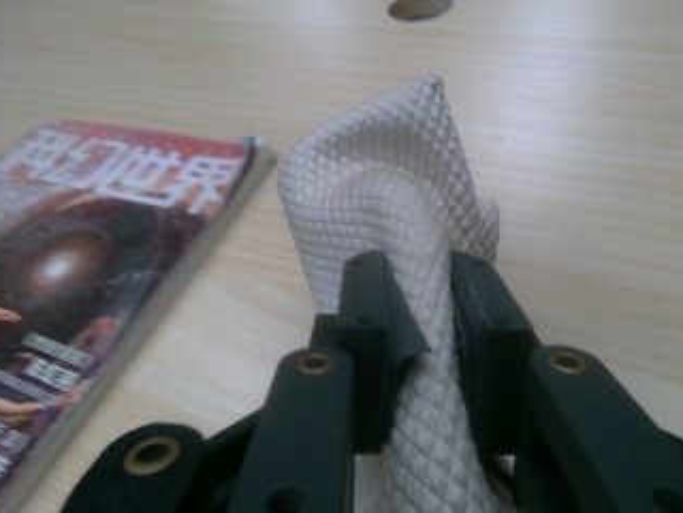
The scene depth at point (x=80, y=409) is 0.180 m.
Relative to the camera, point (x=50, y=377) sits at a depth of 0.190 m.
Point (x=389, y=281) appears at a camera distance of 0.095 m.
The estimated depth of point (x=449, y=221) from the camera is 0.136 m.
